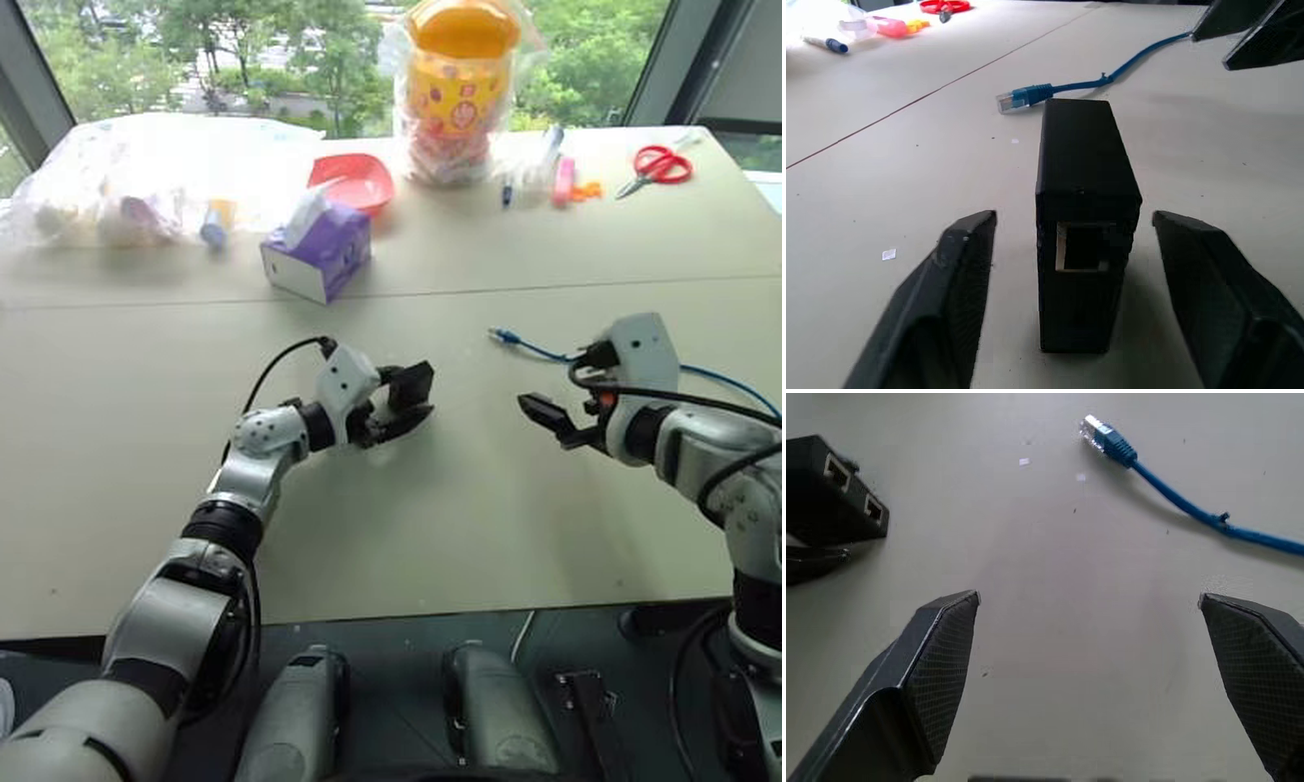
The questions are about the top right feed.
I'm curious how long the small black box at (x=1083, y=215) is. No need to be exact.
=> About 0.09 m.
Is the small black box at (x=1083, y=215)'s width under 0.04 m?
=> Yep.
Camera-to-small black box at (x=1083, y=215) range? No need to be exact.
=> About 0.08 m.
